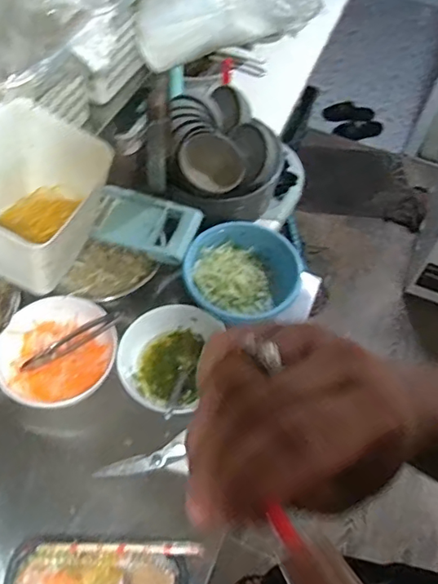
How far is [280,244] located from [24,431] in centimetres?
51.7

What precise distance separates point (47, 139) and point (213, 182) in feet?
1.624

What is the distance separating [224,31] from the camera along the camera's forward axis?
58.2cm

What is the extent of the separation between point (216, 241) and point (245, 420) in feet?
2.457

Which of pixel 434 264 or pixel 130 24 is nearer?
pixel 130 24

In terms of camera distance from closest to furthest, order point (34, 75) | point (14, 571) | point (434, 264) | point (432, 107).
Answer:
1. point (34, 75)
2. point (14, 571)
3. point (434, 264)
4. point (432, 107)

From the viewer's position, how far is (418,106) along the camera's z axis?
8.550 feet

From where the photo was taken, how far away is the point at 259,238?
3.062 feet

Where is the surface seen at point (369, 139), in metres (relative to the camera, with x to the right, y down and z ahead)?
(0.718, -0.726, 2.518)

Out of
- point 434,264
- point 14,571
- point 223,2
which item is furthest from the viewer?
point 434,264

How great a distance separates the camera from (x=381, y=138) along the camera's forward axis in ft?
8.270

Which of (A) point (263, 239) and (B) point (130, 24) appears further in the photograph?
(A) point (263, 239)

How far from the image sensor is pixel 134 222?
2.897ft

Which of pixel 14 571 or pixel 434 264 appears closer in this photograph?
pixel 14 571

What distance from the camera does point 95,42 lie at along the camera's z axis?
519 mm

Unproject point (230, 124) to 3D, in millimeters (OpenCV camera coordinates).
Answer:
(21, -308, 963)

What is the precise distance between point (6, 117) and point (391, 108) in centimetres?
248.6

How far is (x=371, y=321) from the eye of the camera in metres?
1.890

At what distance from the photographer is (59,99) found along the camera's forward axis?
535 millimetres

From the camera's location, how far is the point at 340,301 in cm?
188.1

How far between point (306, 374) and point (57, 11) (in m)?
0.483

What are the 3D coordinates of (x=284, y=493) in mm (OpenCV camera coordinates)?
(22, 67, 180)

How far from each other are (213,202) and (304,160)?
5.154 ft
